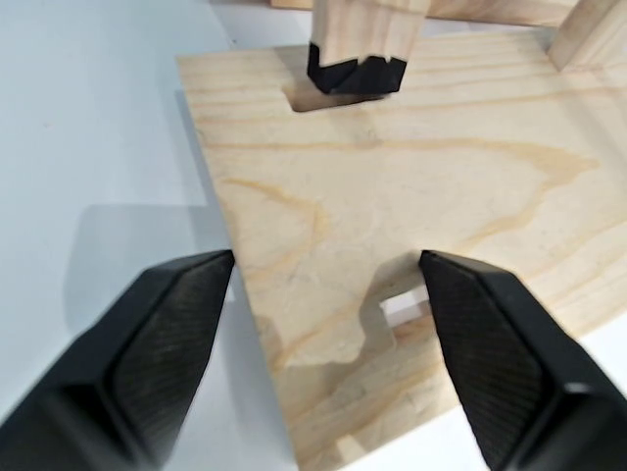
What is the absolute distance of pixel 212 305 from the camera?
3.32 inches

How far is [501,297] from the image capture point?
2.47 inches

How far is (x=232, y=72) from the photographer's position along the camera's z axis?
0.117 m

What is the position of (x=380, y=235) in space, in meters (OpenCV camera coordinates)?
(0.022, -0.005, 0.102)

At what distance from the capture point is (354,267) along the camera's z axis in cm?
9.6

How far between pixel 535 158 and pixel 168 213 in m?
0.151

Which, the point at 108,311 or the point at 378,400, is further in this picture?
the point at 378,400

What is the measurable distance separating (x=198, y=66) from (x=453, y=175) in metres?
0.108

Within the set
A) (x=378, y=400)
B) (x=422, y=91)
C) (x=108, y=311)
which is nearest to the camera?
(x=108, y=311)

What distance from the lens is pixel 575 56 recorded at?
0.485 feet

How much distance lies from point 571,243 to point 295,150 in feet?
0.358

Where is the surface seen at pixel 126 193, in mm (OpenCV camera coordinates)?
(-71, -21, 110)

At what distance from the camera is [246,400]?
0.095m

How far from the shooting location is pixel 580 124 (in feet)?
0.467

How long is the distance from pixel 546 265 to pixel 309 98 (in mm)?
111

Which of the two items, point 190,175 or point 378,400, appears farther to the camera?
point 190,175

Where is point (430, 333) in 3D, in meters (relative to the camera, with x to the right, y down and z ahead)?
(0.035, 0.026, 0.092)

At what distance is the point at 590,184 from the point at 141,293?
6.72 inches

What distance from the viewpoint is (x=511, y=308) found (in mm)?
60

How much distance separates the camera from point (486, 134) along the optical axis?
0.420ft

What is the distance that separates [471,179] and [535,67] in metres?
0.092

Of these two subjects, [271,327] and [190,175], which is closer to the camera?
[271,327]

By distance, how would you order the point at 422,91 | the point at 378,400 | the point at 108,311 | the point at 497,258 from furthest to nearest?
1. the point at 422,91
2. the point at 497,258
3. the point at 378,400
4. the point at 108,311
